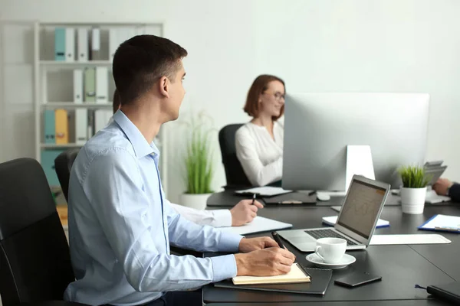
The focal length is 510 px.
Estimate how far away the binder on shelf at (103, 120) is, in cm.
456.2
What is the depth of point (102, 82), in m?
4.566
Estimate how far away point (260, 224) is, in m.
1.781
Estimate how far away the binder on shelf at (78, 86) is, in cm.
457.4
